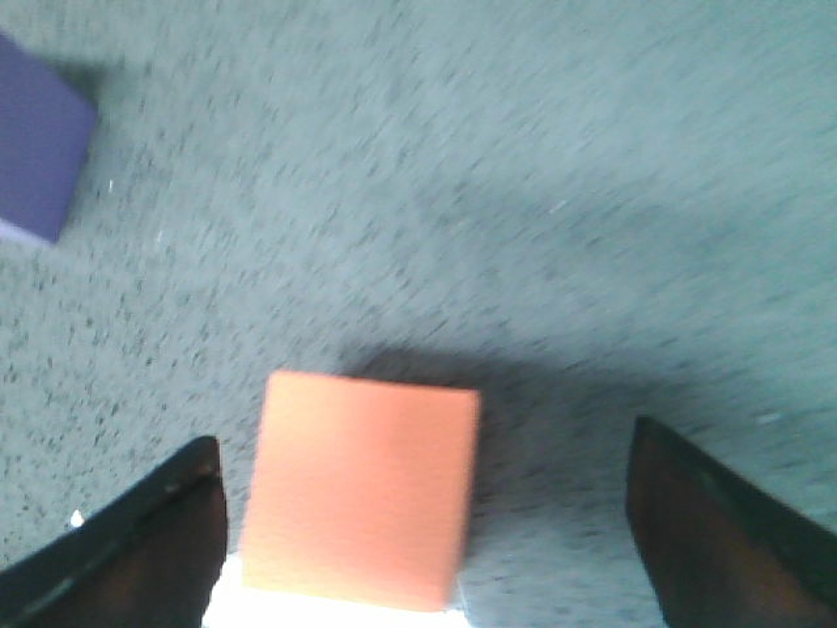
Operator: Would the claim 'the orange cube located at (361, 487) sits to the left of the purple cube located at (47, 121) from the camera's view' be a mistake?
Robot: Yes
Operator: Which of the orange cube located at (361, 487) or the purple cube located at (47, 121) does not have the other one to its left, from the camera's view?
Robot: The purple cube
